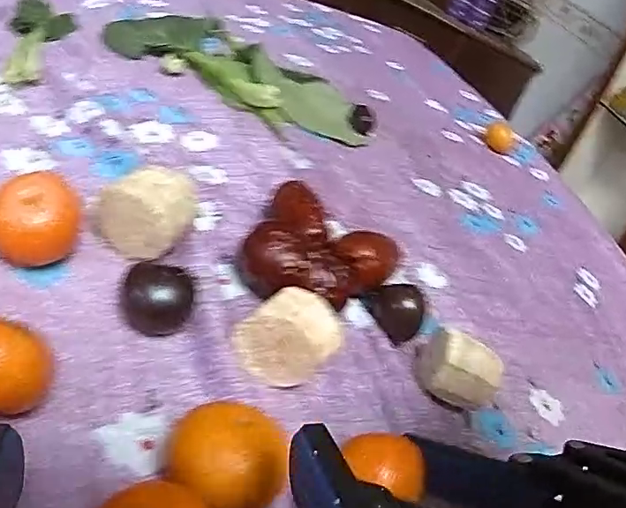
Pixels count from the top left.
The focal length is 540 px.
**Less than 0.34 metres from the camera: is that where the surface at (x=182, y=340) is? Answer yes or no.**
yes

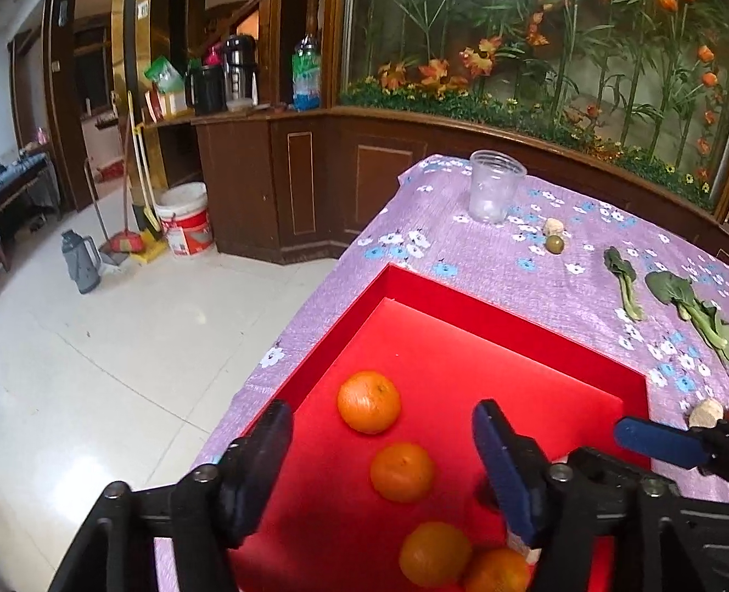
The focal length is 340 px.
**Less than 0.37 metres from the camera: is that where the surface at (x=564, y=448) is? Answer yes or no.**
yes

